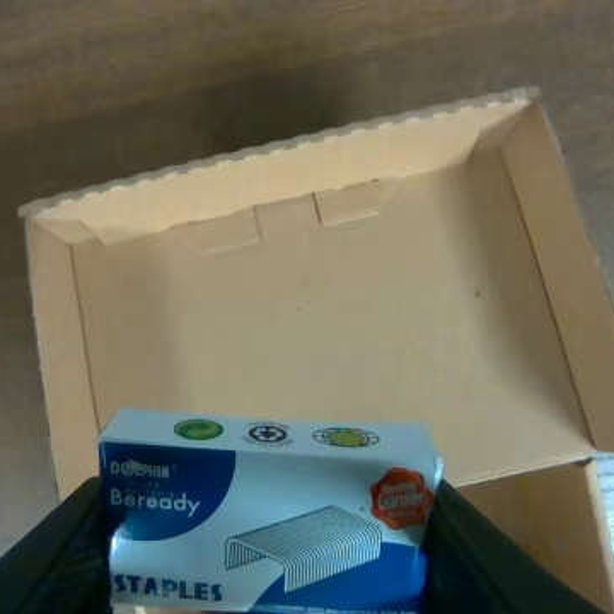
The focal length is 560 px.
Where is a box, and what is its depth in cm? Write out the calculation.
Position in the image: (266, 510)
Opposite edges: (105, 506), (425, 523)
Size in pixels = √((425 - 105)² + (523 - 506)²) = 320 px
True size ≈ 4.7 cm
Distance = focal length · true size / size in pixels = 560 · 4.7 / 320 = 8.2 cm
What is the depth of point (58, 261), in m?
0.222
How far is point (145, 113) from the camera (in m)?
0.310
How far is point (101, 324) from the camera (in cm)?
23.3
